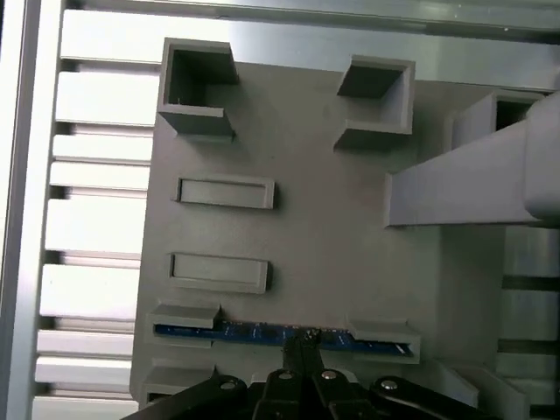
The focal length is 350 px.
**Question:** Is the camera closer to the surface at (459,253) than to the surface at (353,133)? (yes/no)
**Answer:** No.

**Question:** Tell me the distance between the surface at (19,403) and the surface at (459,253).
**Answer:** ~279 mm.

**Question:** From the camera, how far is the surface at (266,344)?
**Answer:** ~181 mm.

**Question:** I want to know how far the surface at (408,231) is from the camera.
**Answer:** ~208 mm.

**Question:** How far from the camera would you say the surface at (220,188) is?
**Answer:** ~197 mm.

